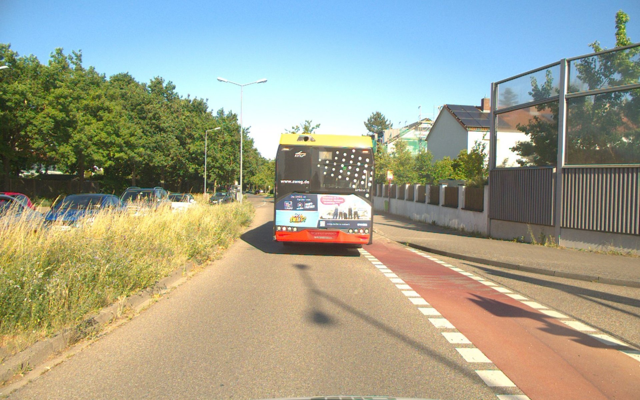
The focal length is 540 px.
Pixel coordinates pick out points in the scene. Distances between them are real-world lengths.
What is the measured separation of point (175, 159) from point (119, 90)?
13979 millimetres

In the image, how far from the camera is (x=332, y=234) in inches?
529

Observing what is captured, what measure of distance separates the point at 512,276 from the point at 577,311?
382cm

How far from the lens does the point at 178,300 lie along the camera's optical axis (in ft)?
26.3

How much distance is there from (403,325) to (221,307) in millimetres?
2585

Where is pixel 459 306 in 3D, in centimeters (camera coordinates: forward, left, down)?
(789, -196, 153)

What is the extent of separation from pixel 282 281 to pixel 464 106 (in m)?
35.5

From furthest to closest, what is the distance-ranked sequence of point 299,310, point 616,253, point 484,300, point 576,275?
point 616,253 > point 576,275 > point 484,300 > point 299,310

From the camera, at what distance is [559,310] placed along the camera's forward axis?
7.80m

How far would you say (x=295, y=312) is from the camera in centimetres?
730

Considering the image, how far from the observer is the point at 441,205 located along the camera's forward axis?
26.8 meters

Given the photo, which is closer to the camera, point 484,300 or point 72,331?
point 72,331

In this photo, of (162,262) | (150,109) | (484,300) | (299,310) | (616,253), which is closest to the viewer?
(299,310)

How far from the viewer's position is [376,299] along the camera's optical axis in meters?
8.41

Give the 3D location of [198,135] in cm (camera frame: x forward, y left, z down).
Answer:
(6945, 1636, -758)

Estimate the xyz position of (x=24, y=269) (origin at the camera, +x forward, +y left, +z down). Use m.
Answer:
(6.20, 3.47, 0.80)

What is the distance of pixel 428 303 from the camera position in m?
8.12

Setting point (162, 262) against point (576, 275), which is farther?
point (576, 275)

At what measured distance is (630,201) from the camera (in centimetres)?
1445

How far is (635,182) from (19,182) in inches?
1632

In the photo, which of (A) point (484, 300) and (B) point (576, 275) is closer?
(A) point (484, 300)

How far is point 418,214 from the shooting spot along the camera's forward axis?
103 feet

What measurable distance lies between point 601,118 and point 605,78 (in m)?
1.07
